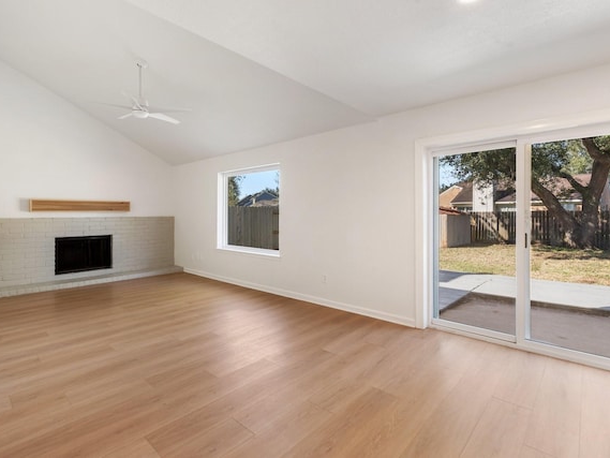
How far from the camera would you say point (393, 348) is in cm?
294

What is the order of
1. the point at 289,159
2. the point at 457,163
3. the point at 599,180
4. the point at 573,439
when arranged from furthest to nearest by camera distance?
the point at 289,159, the point at 457,163, the point at 599,180, the point at 573,439

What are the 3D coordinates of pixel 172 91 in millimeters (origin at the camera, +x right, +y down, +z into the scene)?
(-1765, -1827, 4275)

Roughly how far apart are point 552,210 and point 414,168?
1303 millimetres

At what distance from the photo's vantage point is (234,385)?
2.34 meters

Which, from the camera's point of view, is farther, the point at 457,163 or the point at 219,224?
the point at 219,224

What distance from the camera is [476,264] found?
3275mm

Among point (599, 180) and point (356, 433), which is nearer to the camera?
point (356, 433)

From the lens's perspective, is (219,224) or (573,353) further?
(219,224)

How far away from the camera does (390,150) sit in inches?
143

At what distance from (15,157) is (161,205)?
2424mm

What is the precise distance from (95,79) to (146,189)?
8.12 feet

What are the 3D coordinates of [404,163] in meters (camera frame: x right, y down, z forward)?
(1.11, -0.73, 3.52)

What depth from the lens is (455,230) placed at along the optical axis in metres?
3.42

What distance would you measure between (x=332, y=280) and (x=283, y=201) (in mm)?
1460

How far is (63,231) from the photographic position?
226 inches

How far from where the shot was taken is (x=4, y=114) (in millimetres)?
5120

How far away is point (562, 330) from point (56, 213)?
7.35 m

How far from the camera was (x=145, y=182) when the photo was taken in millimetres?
6726

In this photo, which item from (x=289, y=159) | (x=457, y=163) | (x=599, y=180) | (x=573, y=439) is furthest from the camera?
(x=289, y=159)

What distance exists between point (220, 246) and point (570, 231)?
205 inches

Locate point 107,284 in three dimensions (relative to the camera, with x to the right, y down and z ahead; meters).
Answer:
(-3.56, 1.00, 5.83)

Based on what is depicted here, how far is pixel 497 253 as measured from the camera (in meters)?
3.09
